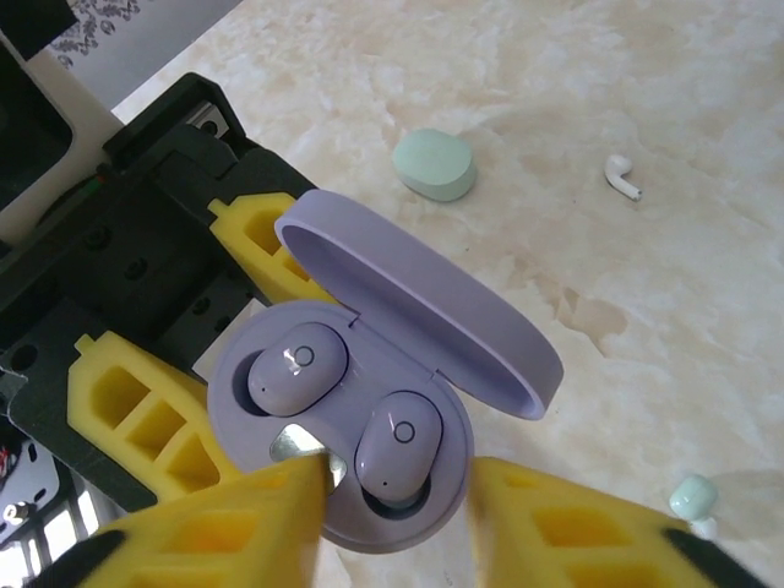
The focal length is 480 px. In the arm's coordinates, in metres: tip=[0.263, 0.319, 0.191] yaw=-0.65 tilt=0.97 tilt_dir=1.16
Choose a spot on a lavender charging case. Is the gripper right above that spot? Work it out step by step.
Lavender charging case: pixel (346, 395)
Going straight down, the gripper lands at: (395, 481)
Offset right in the picture ≈ -0.009 m
Offset up in the picture ≈ 0.016 m
Picture right, in the arm's axes = (cos(yaw), sin(yaw)) = (cos(-0.65), sin(-0.65)) = (0.796, -0.605)
Picture up, in the arm's axes = (-sin(yaw), cos(yaw)) = (0.605, 0.796)
Move = offset right × picture right + offset up × picture up = -0.009 × (0.796, -0.605) + 0.016 × (0.605, 0.796) = (0.003, 0.018) m
Target = tip + move = (0.263, 0.319) + (0.003, 0.018) = (0.266, 0.337) m
Distance to move = √(0.003² + 0.018²) = 0.018 m
Lined up (within 0.02 m)? 0.018 < 0.02, so yes
